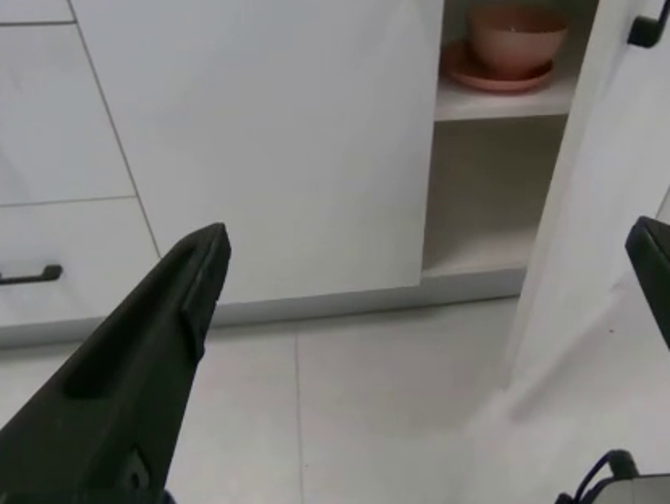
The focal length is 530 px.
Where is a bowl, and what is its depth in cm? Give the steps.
Location: (517, 42)
Edge pixels: (470, 40), (562, 40)
Size in pixels = 562 − 470 = 92 px
Actual size ≈ 12.4 cm
Depth = focal length × actual size ÷ size in pixels = 530 × 12.4 ÷ 92 = 71.4 cm
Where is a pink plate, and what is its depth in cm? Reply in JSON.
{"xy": [458, 64], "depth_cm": 75.8}
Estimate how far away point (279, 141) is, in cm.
66.1
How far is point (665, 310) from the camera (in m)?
0.112
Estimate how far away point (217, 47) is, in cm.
57.9
